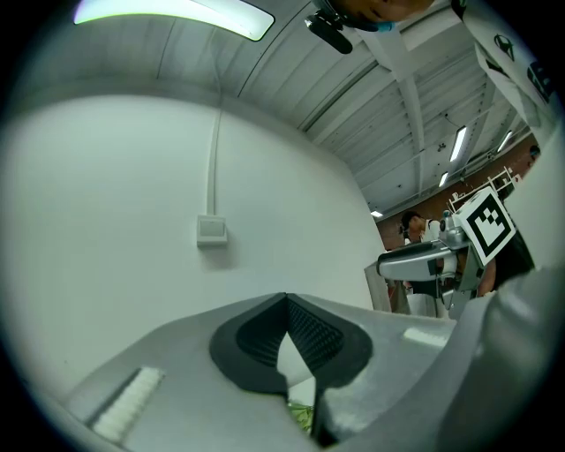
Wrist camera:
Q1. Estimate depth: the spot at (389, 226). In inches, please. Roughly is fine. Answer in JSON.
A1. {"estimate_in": 187}

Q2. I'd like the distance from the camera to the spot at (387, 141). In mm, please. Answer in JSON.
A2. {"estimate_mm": 1554}

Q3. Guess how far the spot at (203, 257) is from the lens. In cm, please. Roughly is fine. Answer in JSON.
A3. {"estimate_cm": 35}

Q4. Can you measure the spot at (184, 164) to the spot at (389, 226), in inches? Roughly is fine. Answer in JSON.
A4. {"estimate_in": 255}

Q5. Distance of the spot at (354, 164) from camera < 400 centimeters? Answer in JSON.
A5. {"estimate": true}

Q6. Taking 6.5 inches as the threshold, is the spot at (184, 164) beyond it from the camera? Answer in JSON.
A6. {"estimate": true}

